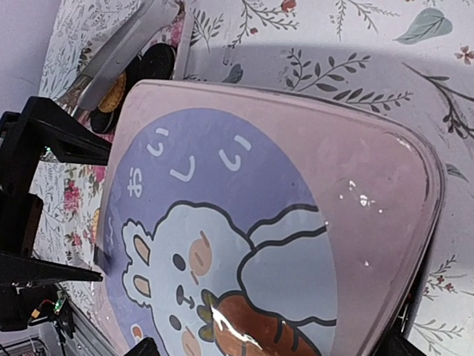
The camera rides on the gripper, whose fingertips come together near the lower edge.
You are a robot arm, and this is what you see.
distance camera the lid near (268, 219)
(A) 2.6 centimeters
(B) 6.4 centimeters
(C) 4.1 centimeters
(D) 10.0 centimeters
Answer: D
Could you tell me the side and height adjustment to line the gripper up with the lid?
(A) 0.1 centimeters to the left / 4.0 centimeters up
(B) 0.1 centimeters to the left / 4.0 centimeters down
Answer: A
